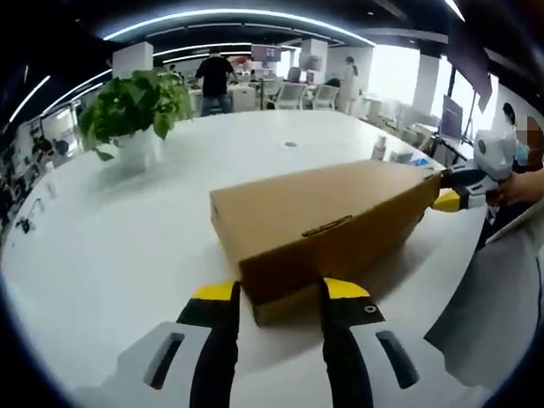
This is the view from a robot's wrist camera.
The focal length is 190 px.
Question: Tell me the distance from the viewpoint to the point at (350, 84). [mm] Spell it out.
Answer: two thousand seven hundred seventy-two millimetres

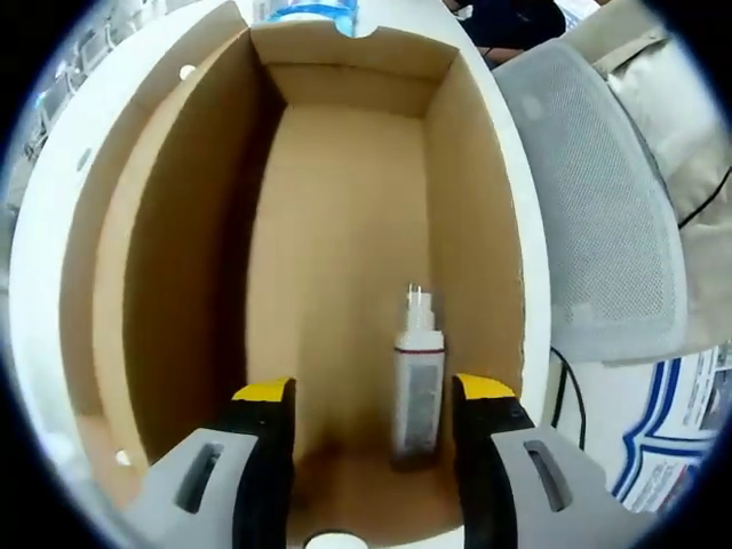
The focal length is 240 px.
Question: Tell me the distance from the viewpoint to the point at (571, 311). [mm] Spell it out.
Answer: one hundred ninety millimetres

